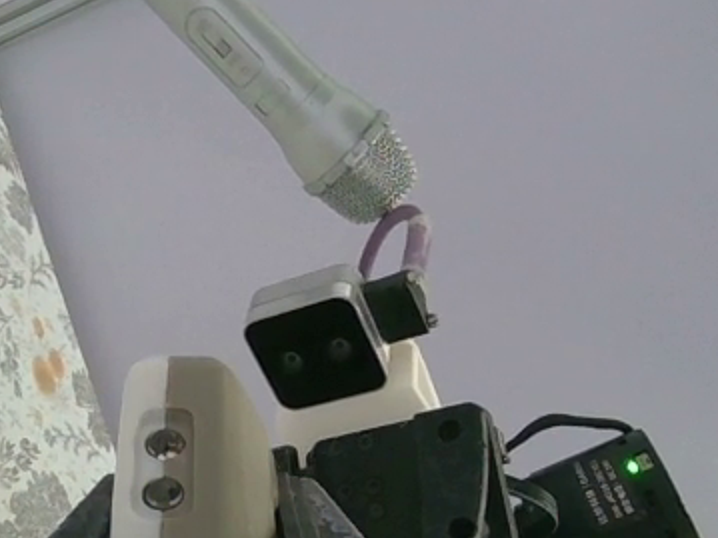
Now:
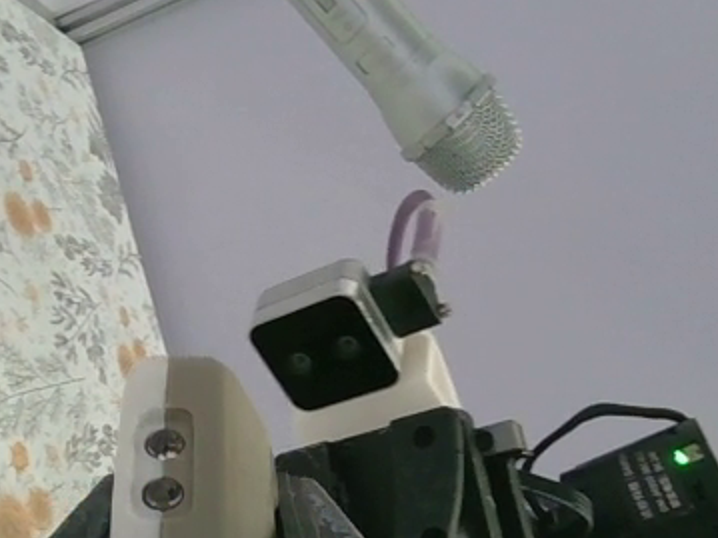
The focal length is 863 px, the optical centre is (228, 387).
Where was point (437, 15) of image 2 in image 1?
[335, 16]
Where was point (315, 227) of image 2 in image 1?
[226, 229]
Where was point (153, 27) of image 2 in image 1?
[54, 33]
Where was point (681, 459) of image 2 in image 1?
moved
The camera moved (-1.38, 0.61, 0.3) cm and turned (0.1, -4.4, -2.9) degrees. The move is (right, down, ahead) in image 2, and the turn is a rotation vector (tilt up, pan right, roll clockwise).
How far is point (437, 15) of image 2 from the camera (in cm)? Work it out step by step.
Match in image 1: (335, 16)
Lens distortion: small
Corrected for the turn = (335, 16) rotated by (-0.1, 4.4, 2.9) degrees = (422, 20)
Parallax in x = 422 - 437 = -15 px
Pixels from centre = 422 - 228 = 194 px
Depth = (focal length × move right - pixels from centre × move ahead) / parallax = (863 × (-1.38) - 194 × 0.3) / (-15) = (-1190.94 - 58.2) / (-15) = -1249.14 / (-15) = 83.3 cm
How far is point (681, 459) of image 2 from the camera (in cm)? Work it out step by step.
Match in image 1: it moved, so can't triangulate
Estimated depth ≈ 30.1 cm
